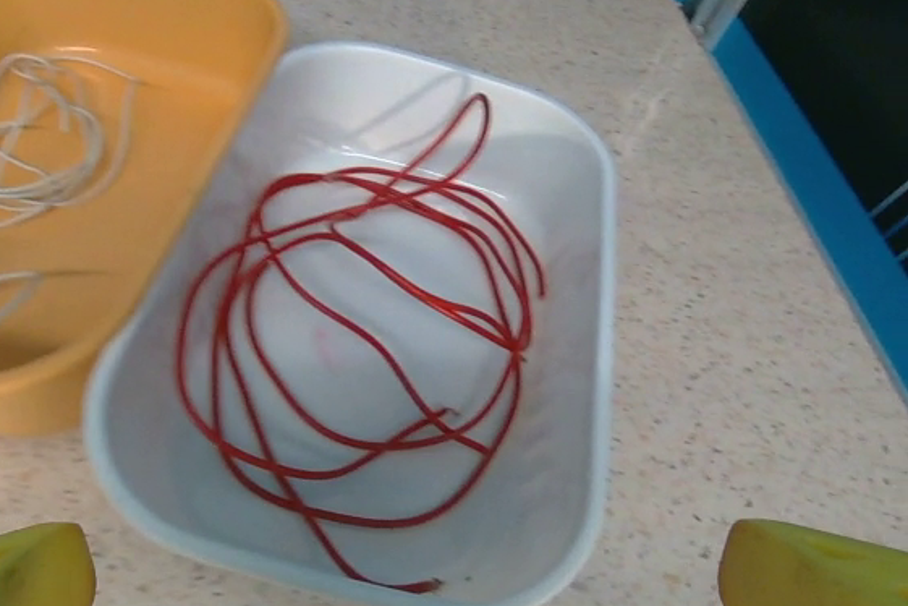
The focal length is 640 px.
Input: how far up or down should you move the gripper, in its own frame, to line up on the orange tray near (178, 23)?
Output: It's 0.067 metres up.
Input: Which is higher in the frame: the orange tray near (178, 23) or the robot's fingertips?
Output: In the frame, the orange tray near (178, 23) appears higher than the robot's fingertips.
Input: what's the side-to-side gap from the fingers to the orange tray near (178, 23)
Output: For the orange tray near (178, 23): 0.117 metres left.
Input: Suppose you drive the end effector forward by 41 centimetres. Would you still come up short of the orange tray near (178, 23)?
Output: no
